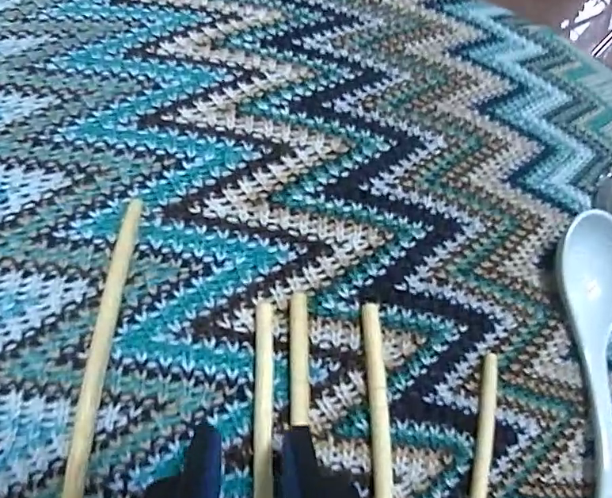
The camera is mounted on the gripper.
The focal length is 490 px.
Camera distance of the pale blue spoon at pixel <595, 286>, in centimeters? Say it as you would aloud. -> Nineteen centimetres.
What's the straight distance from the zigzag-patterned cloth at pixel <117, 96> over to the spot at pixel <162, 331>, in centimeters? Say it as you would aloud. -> Nine centimetres.
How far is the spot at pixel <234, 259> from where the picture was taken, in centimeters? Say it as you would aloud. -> Fifteen centimetres.
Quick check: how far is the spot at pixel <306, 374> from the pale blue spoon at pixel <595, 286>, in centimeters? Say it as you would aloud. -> Fourteen centimetres.
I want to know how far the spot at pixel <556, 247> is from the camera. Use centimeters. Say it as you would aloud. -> Twenty-one centimetres.
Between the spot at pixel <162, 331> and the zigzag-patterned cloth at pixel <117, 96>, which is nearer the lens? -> The spot at pixel <162, 331>.
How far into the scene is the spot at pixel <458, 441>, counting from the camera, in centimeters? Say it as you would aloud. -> Fifteen centimetres.
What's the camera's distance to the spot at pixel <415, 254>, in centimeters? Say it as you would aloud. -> Seventeen centimetres.
